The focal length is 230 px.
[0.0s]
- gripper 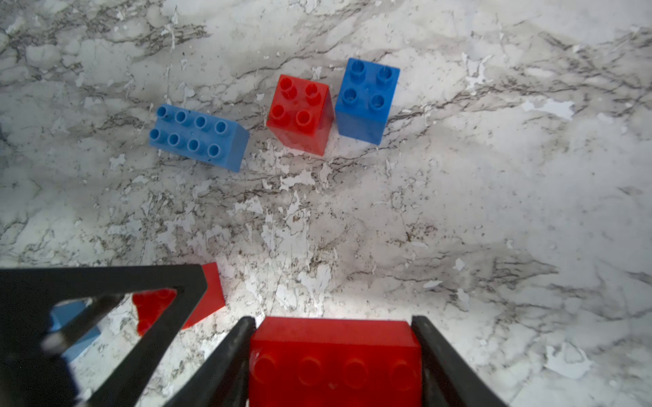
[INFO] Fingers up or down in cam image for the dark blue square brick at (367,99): up
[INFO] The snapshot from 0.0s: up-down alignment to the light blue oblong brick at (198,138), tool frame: up: 53 millimeters
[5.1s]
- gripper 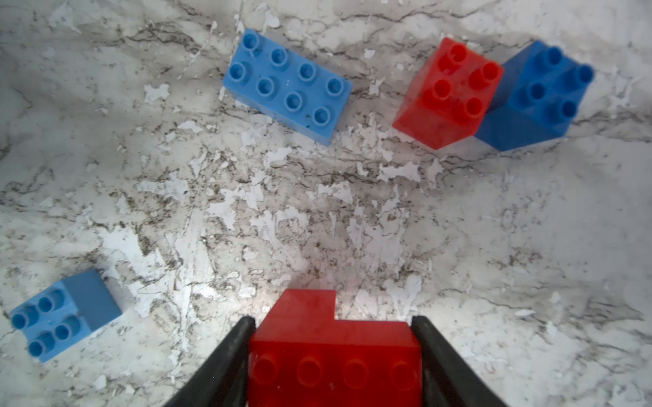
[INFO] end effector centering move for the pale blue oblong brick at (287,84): left: 23 millimeters, up: 86 millimeters
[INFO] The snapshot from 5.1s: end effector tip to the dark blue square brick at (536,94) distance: 138 millimeters
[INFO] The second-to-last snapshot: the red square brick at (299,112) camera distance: 134 millimeters
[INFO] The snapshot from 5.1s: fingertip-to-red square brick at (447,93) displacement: right: 54 millimeters, up: 83 millimeters, forward: 52 millimeters
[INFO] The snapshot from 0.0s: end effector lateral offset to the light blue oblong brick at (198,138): left: 95 millimeters
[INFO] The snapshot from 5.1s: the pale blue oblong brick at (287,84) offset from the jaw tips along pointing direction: 72 millimeters
